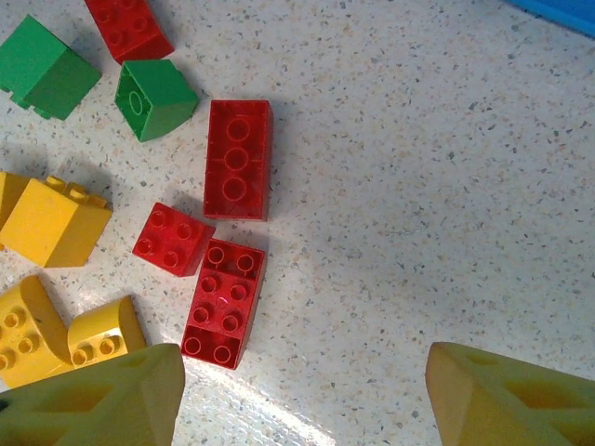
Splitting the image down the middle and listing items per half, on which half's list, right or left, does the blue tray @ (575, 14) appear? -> right
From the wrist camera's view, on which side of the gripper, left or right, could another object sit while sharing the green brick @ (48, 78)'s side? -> left
